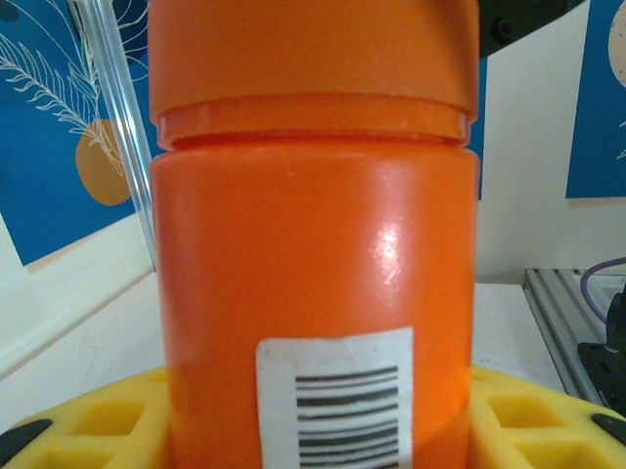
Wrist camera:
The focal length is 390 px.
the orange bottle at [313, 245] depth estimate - 4.9 cm
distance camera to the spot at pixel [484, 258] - 66.7 cm
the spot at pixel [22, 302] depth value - 56.9 cm
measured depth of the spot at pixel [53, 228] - 61.8 cm
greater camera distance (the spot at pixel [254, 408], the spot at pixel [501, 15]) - the spot at pixel [501, 15]
